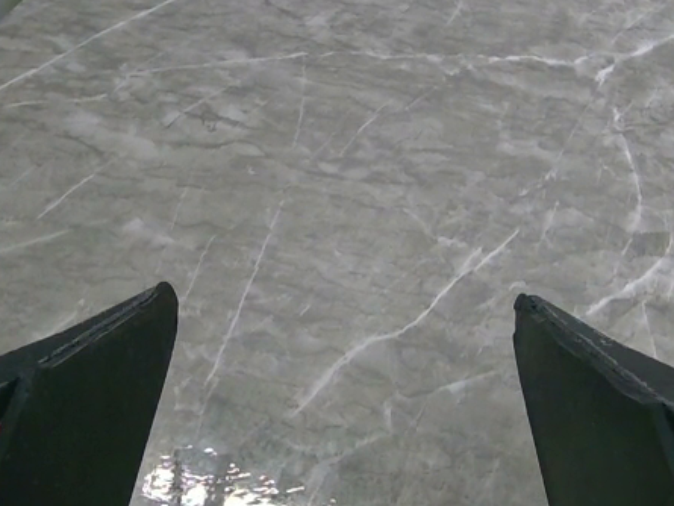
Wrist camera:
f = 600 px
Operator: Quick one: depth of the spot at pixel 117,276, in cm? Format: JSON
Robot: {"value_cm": 24.4}
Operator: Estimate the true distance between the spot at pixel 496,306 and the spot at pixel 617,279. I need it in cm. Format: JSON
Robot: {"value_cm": 6.1}
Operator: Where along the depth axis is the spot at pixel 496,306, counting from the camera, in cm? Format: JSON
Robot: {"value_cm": 24.8}
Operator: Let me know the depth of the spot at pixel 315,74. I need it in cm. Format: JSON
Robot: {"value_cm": 31.5}
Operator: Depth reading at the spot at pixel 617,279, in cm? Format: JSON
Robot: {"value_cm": 26.0}
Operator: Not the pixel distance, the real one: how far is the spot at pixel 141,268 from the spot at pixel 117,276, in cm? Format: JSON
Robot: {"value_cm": 1.0}
